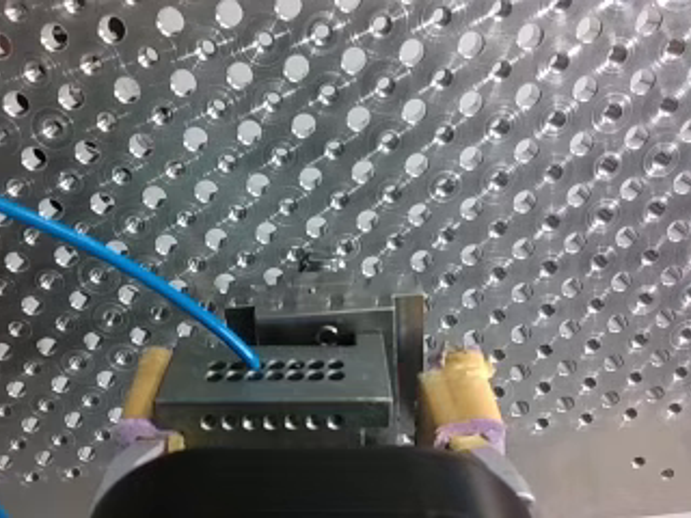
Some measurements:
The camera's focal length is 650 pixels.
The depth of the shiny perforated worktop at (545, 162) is 27 centimeters.
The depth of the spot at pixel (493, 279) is 29 centimeters.
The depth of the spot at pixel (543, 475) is 34 centimeters.
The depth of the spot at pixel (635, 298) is 30 centimeters.
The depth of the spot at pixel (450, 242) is 28 centimeters.
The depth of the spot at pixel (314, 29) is 24 centimeters.
